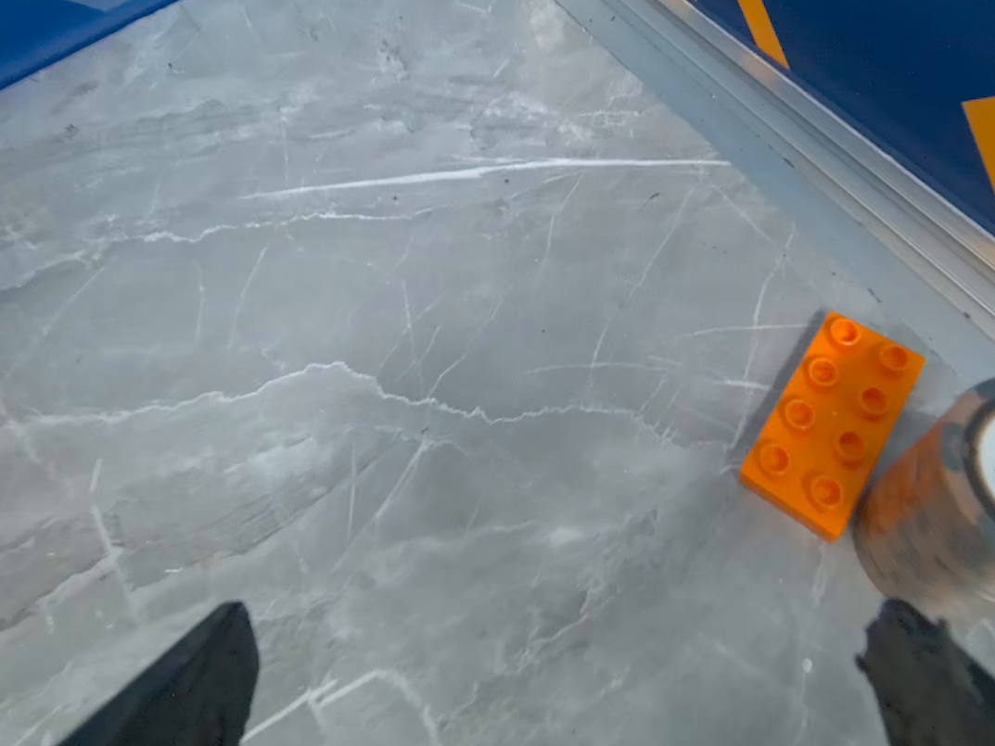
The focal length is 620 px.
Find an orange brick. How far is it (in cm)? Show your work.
Pixel: (831, 422)
Edge pixels: (786, 512), (872, 332)
Size in pixels = sqrt((872 - 786)**2 + (512 - 332)**2) = 199 px
True size ~ 6.5 cm
Distance = focal length * true size / size in pixels = 620 * 6.5 / 199 = 20.3 cm
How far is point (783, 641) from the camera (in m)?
0.178
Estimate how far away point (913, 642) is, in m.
0.084
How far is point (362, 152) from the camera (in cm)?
31.5
